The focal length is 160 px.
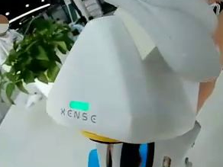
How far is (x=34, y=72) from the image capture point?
56.6 cm

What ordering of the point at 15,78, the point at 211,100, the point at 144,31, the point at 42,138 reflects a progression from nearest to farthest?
the point at 144,31, the point at 211,100, the point at 42,138, the point at 15,78

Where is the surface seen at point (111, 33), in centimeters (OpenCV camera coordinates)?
(0.0, -1.9, 5.8)

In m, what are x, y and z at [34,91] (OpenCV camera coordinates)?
(-0.384, 0.026, 0.740)

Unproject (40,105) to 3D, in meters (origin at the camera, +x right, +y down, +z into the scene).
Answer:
(-0.333, 0.087, 0.708)

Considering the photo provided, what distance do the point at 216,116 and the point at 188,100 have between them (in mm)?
280

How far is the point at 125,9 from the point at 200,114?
31.8 cm

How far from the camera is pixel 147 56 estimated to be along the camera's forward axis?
53 millimetres

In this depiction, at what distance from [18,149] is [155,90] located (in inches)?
25.73

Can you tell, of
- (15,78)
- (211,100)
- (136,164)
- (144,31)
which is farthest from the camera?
(15,78)

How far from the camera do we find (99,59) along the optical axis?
0.06 m

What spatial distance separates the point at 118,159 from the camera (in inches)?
5.05

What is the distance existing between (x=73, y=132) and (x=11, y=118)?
0.59m

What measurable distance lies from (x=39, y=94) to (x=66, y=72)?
0.77 metres

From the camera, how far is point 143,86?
2.11 inches

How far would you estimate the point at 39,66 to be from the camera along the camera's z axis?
0.57 meters

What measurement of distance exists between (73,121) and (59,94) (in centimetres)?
1.4

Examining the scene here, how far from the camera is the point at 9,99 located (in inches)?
20.72

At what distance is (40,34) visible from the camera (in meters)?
0.58

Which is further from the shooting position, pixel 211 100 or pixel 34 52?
pixel 34 52

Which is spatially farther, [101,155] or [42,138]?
[42,138]

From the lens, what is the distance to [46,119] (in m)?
0.58

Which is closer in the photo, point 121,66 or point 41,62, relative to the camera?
point 121,66
